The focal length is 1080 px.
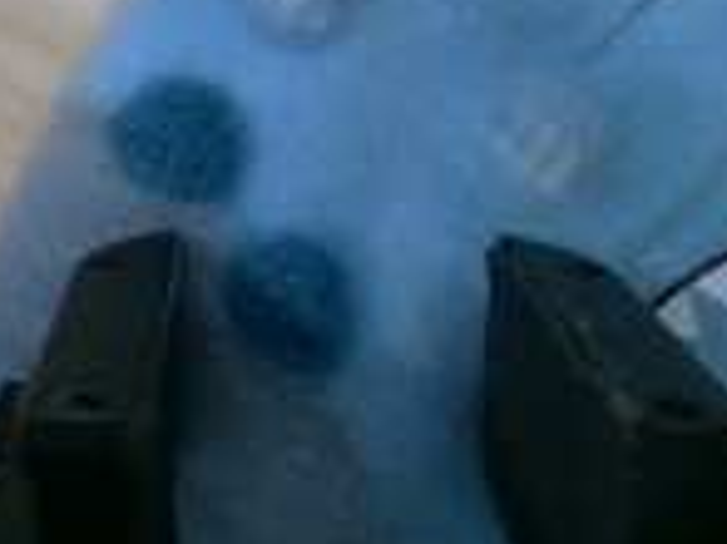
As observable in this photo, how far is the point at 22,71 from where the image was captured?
10.9cm

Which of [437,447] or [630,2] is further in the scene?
[630,2]

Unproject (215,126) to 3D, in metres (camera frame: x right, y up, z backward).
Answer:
(-0.015, 0.015, -0.109)

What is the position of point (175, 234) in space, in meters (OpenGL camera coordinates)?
(-0.018, 0.004, -0.100)

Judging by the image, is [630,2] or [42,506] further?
[630,2]

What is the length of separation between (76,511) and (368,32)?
6.1 cm

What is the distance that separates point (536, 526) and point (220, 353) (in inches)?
1.14

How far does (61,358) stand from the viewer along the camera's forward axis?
73 mm

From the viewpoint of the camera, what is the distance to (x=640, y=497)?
7.0 centimetres

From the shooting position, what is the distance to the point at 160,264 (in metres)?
0.09

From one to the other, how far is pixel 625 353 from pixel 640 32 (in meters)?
0.05

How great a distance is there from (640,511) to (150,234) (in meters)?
0.05

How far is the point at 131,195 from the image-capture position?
0.361ft

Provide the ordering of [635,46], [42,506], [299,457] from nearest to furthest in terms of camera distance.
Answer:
[42,506] → [299,457] → [635,46]

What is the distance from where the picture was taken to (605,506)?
73 mm

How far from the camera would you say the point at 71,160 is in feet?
0.36

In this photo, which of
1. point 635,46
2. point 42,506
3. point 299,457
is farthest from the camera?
point 635,46

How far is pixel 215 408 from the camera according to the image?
9.1 cm

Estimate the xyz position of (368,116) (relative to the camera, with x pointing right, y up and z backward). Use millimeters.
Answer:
(0, 16, -109)

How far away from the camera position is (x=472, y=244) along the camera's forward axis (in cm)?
9.4

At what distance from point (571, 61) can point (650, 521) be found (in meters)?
0.06

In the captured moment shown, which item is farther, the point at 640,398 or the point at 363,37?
the point at 363,37
